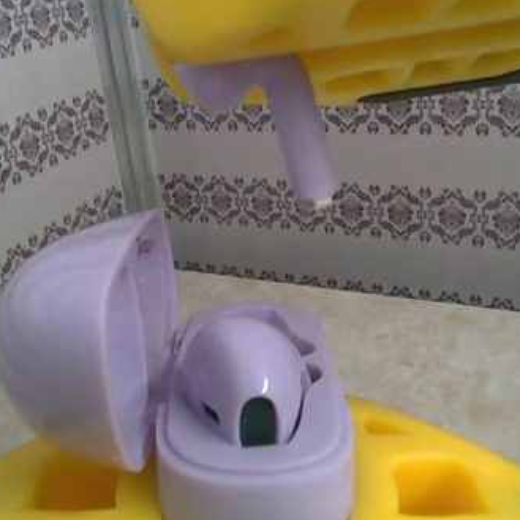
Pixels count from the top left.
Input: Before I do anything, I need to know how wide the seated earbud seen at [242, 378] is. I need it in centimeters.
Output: I'd put it at 1.3 cm.
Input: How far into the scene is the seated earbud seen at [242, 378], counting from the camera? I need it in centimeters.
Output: That's 5.9 cm.
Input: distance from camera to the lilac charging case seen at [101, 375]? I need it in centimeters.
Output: Its depth is about 5.6 cm.
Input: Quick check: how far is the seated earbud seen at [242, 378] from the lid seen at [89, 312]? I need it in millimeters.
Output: About 16 mm.
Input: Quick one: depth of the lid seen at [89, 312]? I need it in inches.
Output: It's 2.3 in away.
